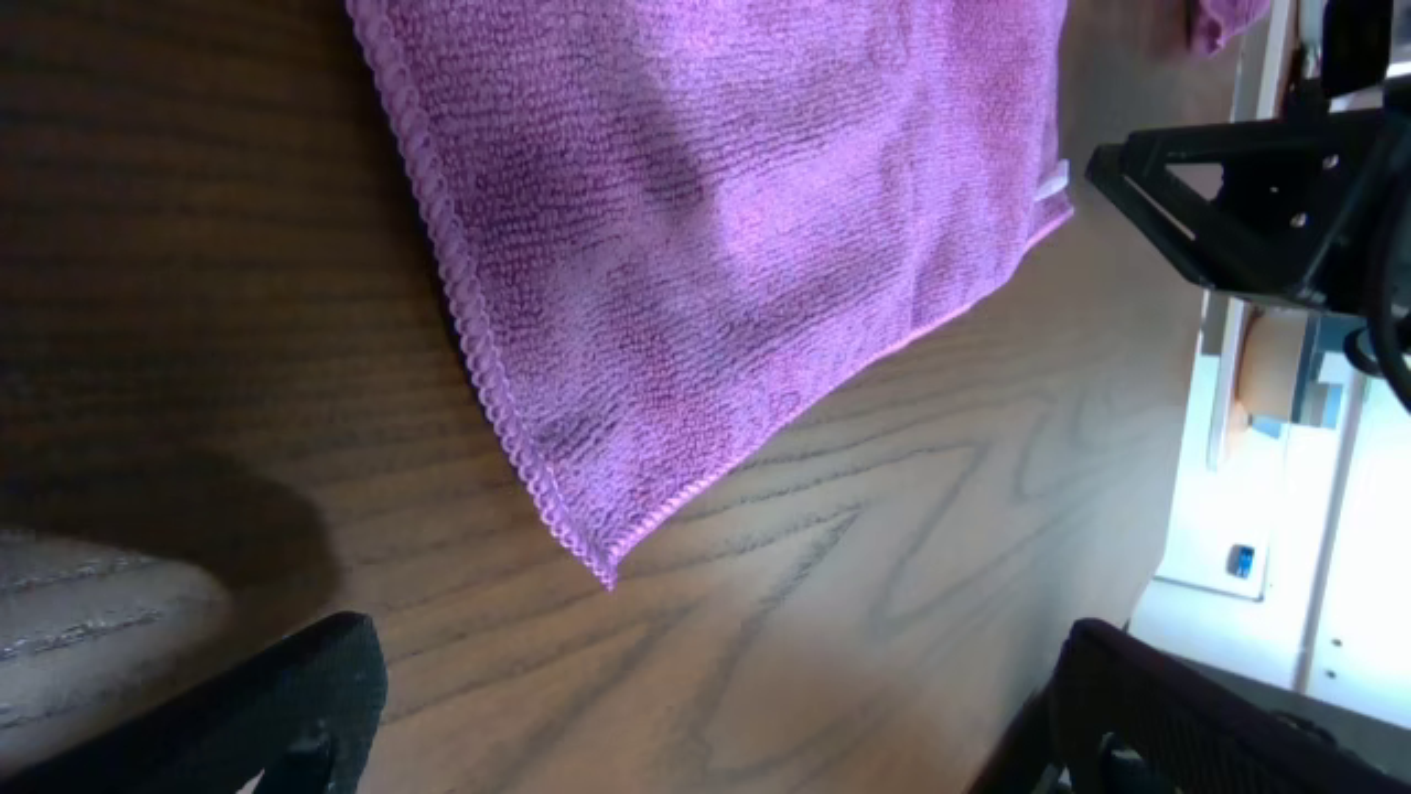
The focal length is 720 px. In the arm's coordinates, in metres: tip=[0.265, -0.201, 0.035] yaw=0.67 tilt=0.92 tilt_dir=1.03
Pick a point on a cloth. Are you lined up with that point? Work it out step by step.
Cloth: pixel (733, 179)
Going straight down, the gripper lands at: (495, 559)
Error right in the image ≈ 0.054 m
Error up in the image ≈ 0.068 m
Image right, in the arm's axes = (cos(yaw), sin(yaw)) = (cos(0.67), sin(0.67)) = (0.784, 0.621)
Image up, in the arm's axes = (-sin(yaw), cos(yaw)) = (-0.621, 0.784)
Move = error right · image right + error up · image up = 0.054 · (0.784, 0.621) + 0.068 · (-0.621, 0.784) = (0.000, 0.087) m
Goal = tip + move = (0.265, -0.201) + (0.000, 0.087) = (0.265, -0.114) m
Distance to move = √(0.000² + 0.087²) = 0.087 m
Lined up (within 0.02 m)? 0.087 ≥ 0.02, so no
